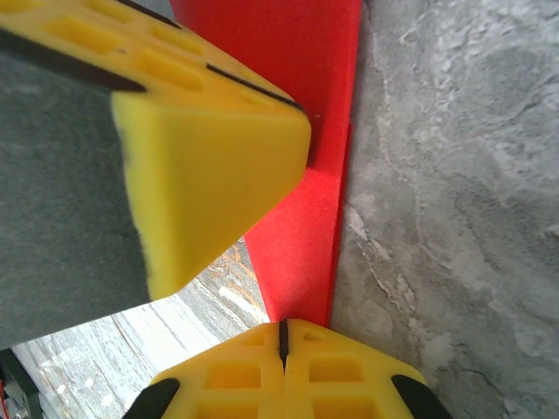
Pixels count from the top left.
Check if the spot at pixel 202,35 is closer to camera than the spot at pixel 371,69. no
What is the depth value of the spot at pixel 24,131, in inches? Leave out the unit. 1.4
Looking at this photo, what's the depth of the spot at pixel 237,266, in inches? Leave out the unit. 4.0
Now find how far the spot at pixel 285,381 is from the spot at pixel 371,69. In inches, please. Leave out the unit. 2.4
